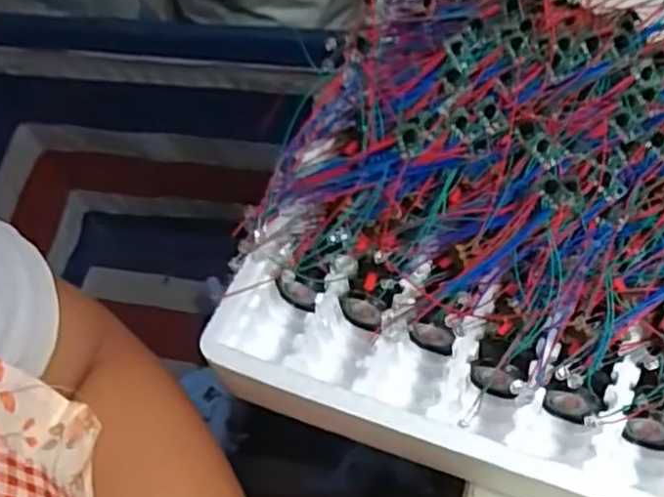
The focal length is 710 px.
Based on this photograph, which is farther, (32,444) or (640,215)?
(640,215)

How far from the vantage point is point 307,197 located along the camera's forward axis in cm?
32.5

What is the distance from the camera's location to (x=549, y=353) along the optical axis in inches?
11.14

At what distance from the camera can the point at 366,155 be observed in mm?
318

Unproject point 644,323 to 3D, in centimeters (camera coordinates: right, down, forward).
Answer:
(12.8, 3.0, 27.3)

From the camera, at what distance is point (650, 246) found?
28.3 centimetres

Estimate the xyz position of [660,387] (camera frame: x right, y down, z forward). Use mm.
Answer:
(132, 55, 264)

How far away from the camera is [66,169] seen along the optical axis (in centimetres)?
119.9

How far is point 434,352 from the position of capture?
1.045ft

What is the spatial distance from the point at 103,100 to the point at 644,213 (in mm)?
898

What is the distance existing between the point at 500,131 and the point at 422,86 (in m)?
0.043

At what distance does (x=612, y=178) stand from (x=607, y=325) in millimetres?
65

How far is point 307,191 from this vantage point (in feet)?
1.073

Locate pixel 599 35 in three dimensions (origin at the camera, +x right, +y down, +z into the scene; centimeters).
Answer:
(12.4, -9.5, 33.1)

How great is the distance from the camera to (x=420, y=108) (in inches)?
13.08

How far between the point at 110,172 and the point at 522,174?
96.7 cm

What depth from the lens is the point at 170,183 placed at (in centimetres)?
117.1

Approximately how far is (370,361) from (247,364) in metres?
0.051

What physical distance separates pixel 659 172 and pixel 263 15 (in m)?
0.894
